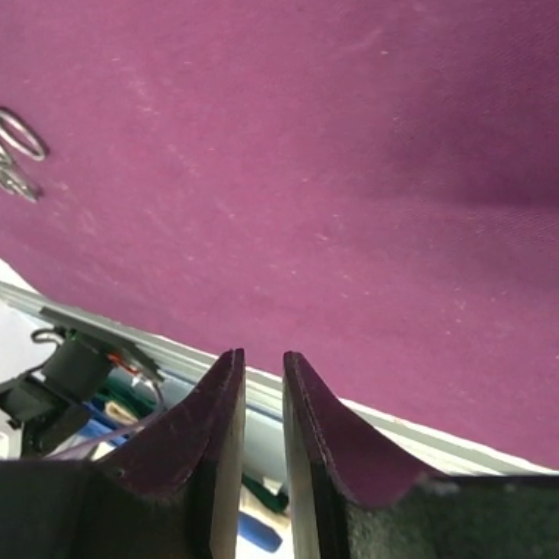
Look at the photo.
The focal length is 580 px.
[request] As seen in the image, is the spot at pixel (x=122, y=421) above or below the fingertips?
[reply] below
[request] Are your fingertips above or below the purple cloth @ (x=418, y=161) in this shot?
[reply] below
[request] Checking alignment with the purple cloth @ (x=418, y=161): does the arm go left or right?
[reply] right
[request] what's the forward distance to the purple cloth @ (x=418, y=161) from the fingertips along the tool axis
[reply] 29 mm
